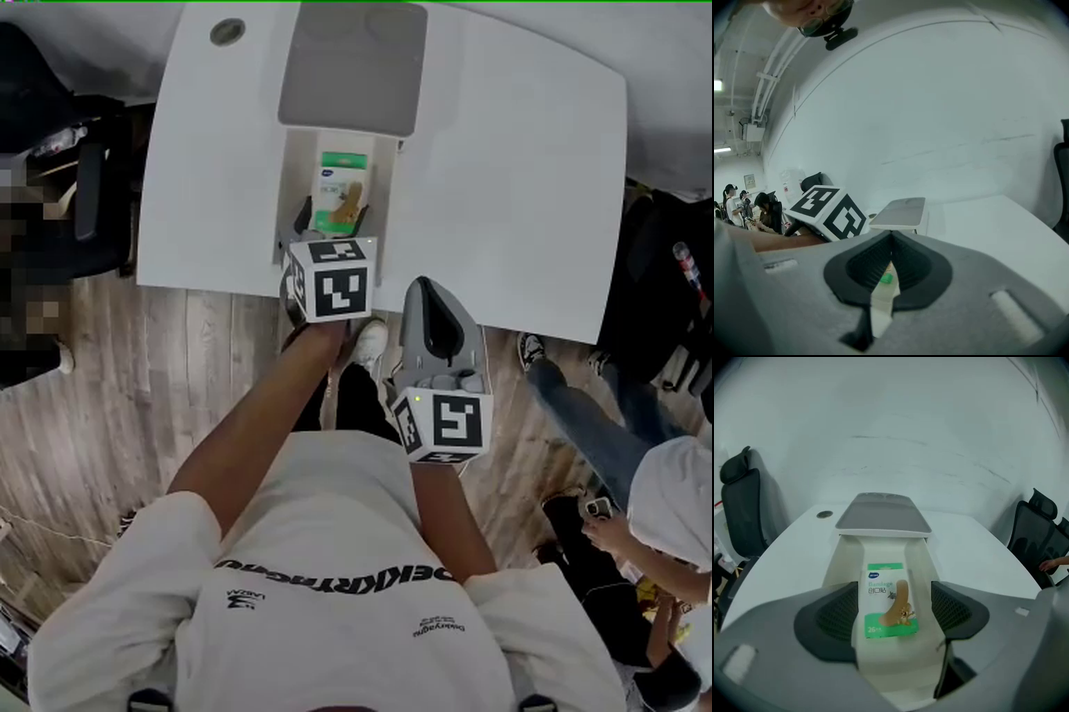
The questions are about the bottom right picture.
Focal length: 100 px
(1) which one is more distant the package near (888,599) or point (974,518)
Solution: Probably point (974,518).
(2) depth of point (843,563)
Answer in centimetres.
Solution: I'd estimate 19.1cm.
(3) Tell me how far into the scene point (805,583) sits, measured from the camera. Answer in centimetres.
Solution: Estimated at 17.7cm.
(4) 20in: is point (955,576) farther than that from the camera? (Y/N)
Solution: N
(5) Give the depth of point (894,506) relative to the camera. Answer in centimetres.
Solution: Roughly 29.2cm.
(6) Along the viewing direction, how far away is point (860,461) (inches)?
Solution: About 15.3in.
